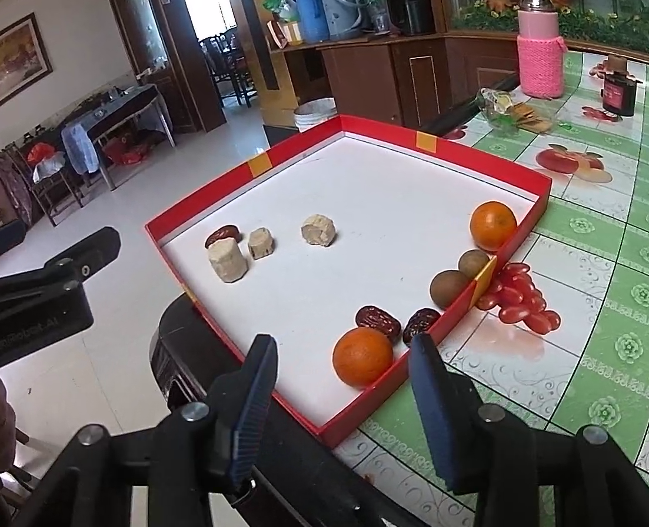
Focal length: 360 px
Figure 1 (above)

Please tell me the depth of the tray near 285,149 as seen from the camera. About 379 millimeters.
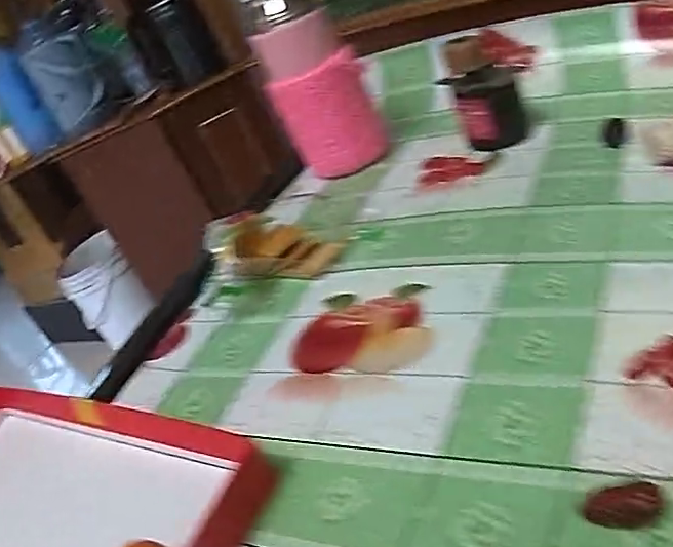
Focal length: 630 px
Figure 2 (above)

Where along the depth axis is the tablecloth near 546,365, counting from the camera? About 279 millimeters.
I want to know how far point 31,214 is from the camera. About 1989 millimeters.
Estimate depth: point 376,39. About 1322 millimeters.
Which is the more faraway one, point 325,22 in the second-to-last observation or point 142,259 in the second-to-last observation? Point 142,259 in the second-to-last observation.
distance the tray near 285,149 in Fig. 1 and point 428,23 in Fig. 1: About 1312 millimeters.
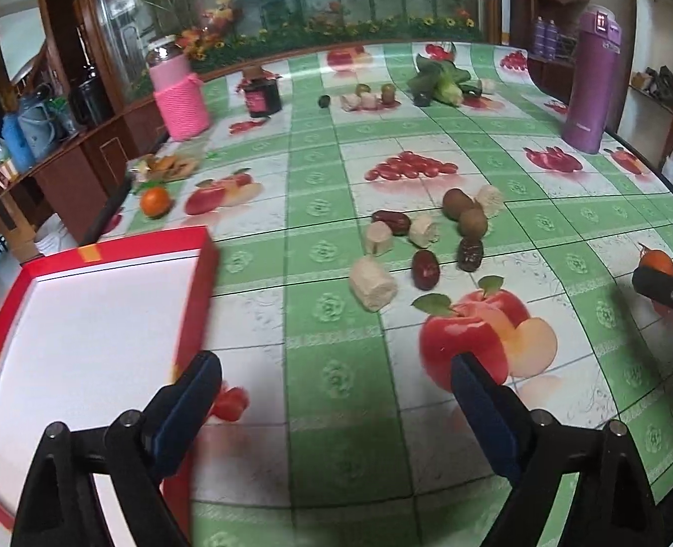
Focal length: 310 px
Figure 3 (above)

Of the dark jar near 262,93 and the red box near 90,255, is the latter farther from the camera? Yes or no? No.
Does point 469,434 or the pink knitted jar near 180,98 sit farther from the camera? The pink knitted jar near 180,98.
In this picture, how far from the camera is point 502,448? About 64 millimeters.
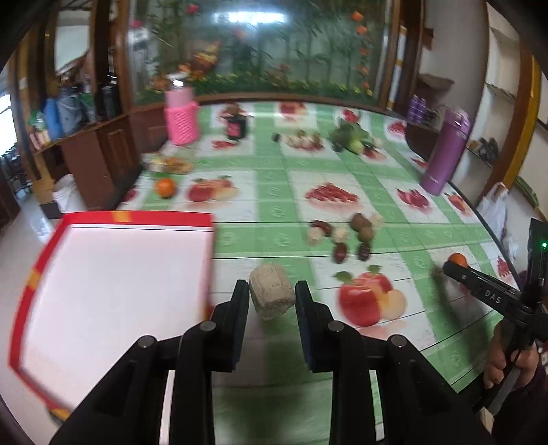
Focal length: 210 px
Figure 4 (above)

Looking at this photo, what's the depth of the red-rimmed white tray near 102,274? About 190 millimeters.
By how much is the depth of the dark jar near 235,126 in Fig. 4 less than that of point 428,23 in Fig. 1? 771 millimeters.
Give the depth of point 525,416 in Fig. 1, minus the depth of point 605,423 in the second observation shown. -85 millimeters.
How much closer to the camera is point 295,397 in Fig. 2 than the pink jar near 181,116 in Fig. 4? 76 millimeters.
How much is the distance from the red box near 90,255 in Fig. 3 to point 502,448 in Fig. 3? About 317 millimeters.
